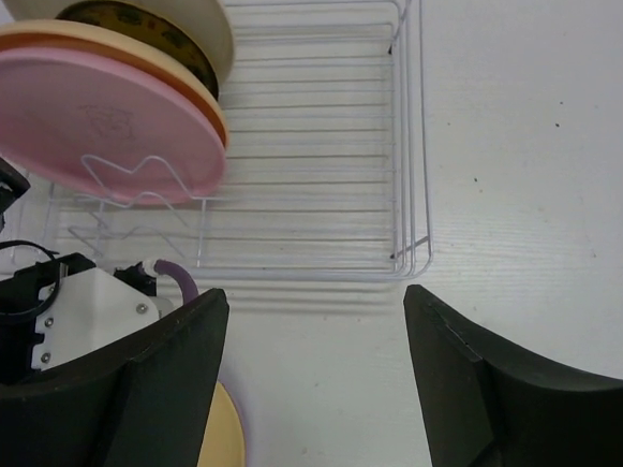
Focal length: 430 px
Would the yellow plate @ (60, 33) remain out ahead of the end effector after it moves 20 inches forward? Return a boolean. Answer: False
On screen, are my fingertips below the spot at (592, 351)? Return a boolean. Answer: False
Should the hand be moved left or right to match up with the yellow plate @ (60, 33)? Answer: Left!
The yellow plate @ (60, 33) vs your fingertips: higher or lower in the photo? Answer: Higher
